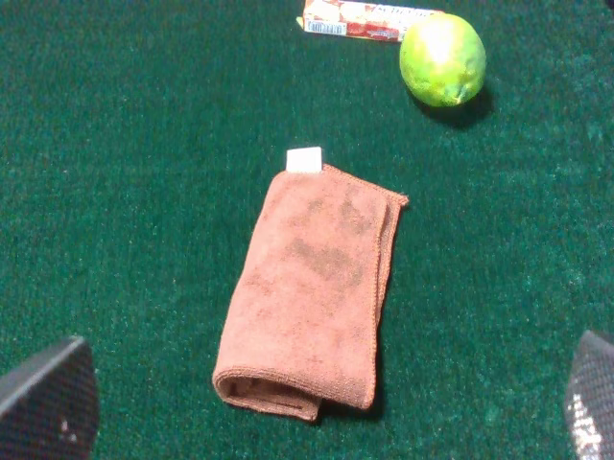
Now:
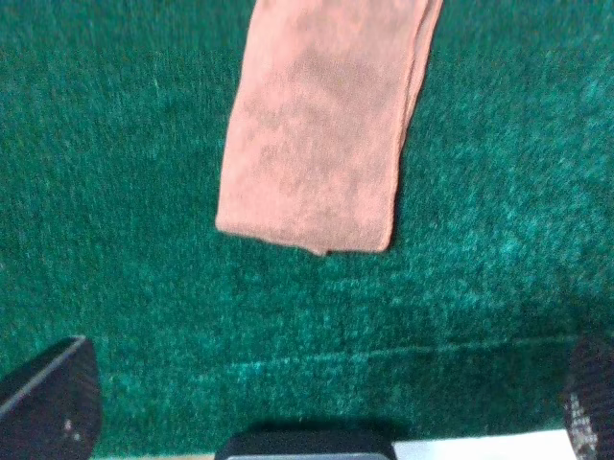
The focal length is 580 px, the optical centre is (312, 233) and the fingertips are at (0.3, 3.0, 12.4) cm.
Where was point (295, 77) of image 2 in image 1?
[286, 257]
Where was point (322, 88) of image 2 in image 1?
[308, 267]
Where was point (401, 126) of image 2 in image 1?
[375, 302]
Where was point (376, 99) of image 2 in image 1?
[352, 278]
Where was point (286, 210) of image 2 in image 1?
[277, 353]
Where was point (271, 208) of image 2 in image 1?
[263, 352]
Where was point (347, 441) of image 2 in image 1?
out of view
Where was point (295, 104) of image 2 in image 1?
[286, 277]
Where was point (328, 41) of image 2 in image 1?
[311, 234]
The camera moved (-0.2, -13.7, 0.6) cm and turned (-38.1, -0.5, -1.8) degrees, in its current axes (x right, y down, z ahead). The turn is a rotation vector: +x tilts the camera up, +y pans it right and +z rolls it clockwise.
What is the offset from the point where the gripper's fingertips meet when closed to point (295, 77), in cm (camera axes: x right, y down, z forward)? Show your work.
Match in image 1: (286, 257)
Lens distortion: small
With the camera's turn undone = (286, 257) rotated by (38.1, 0.5, 1.8) degrees = (292, -185)
Shift in y = -185 − 77 = -262 px
Pixels from centre = -185 − 233 = -418 px
Depth = (focal length × move down − pixels from centre × move ahead) / shift = (580 × (-13.7) − (-418) × 0.6) / (-262) = (-7946 − (-250.8)) / (-262) = -7695.2 / (-262) = 29.4 cm
Right of the camera = (x − centre x) × depth / focal length = (295 − 312) × 29.4 / 580 = -0.9 cm
Down from the camera = (y − centre y) × depth / focal length = (77 − 233) × 29.4 / 580 = -7.9 cm
From the fingertips = (right, down, depth) − fingertips = (-0.9, -7.9, 29.4) − (0.3, 3.0, 12.4) = (-1.2, -10.9, 17.0) cm
Between the fingers? no
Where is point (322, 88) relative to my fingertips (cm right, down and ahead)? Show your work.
Match in image 1: (308, 267)
Lens distortion: small
With the camera's turn undone = (308, 267) rotated by (38.1, 0.5, 1.8) degrees = (319, -169)
Shift in y = -169 − 88 = -257 px
Pixels from centre = -169 − 233 = -402 px
Depth = (focal length × move down − pixels from centre × move ahead) / shift = (580 × (-13.7) − (-402) × 0.6) / (-257) = (-7946 − (-241.2)) / (-257) = -7704.8 / (-257) = 30.0 cm
Right of the camera = (x − centre x) × depth / focal length = (322 − 312) × 30.0 / 580 = 0.5 cm
Down from the camera = (y − centre y) × depth / focal length = (88 − 233) × 30.0 / 580 = -7.5 cm
From the fingertips = (right, down, depth) − fingertips = (0.5, -7.5, 30.0) − (0.3, 3.0, 12.4) = (0.2, -10.5, 17.6) cm
Between the fingers? no
